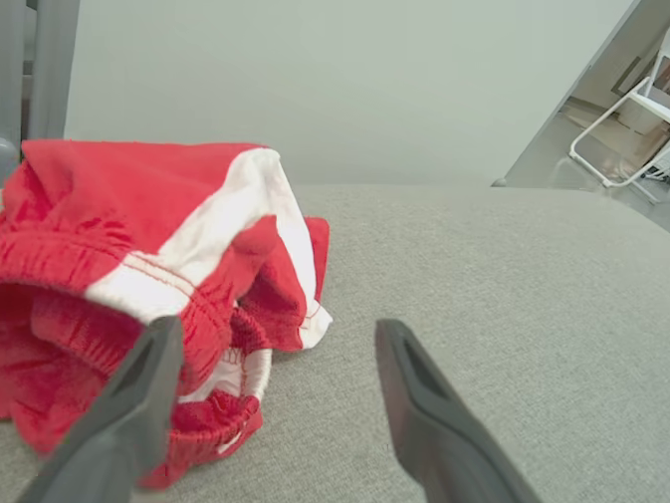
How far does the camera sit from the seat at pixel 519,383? About 319 millimetres from the camera.
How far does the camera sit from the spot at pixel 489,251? About 472 millimetres from the camera.
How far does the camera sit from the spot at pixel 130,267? About 131 millimetres from the camera.
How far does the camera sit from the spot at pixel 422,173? About 1004 millimetres from the camera.
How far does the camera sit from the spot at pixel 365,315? About 310 millimetres from the camera.
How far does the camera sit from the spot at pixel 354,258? About 363 millimetres from the camera.
